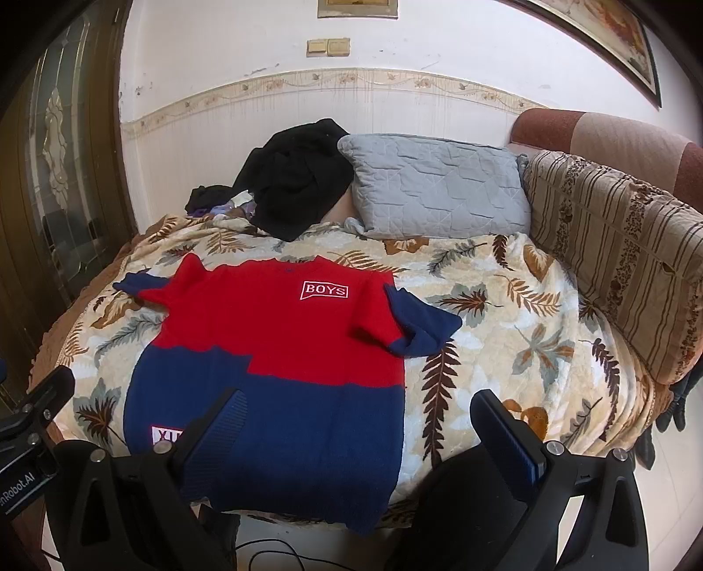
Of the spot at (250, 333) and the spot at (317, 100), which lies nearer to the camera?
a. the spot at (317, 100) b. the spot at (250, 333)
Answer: b.
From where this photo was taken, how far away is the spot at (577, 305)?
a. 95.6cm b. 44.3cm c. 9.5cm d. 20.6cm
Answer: b.
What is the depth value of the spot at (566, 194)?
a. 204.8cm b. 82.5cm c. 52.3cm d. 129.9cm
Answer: c.
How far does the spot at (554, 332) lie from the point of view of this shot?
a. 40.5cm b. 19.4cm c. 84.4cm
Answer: a.
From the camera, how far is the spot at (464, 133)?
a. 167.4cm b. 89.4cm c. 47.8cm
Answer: b.
